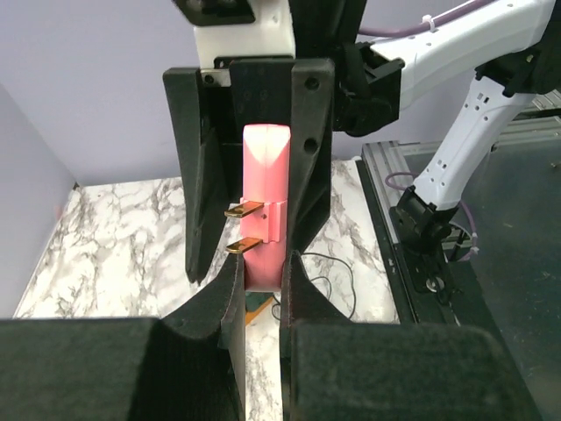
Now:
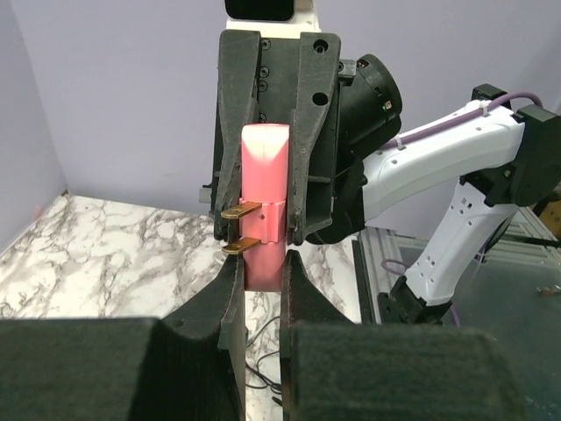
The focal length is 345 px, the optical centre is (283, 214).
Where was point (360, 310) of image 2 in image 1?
[374, 228]
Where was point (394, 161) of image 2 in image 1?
moved
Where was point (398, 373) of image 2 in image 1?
on the gripper
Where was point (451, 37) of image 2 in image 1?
out of view
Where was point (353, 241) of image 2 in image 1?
[357, 161]
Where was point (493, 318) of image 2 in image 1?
[507, 205]
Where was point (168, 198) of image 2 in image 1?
[170, 166]
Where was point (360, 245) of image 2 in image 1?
[365, 163]
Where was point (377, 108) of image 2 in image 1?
moved
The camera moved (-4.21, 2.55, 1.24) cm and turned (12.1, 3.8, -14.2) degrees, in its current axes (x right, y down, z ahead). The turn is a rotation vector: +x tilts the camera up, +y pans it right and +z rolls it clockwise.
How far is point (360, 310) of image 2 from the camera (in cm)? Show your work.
Same point in image 1: (374, 228)
Lens distortion: small
Without the rotation = (374, 228) rotated by (-12.1, -3.8, 14.2) degrees = (338, 321)
Disparity in x = 338 - 360 = -22 px
Pixels from centre = 338 - 283 = 55 px
Depth = (focal length * move right - pixels from centre * move ahead) / disparity = (345 * (-4.21) - 55 * 1.24) / (-22) = (-1452.45 - 68.2) / (-22) = -1520.65 / (-22) = 69.1 cm
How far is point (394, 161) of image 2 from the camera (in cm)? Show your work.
Same point in image 1: it moved, so can't triangulate
Depth ~ 32.6 cm
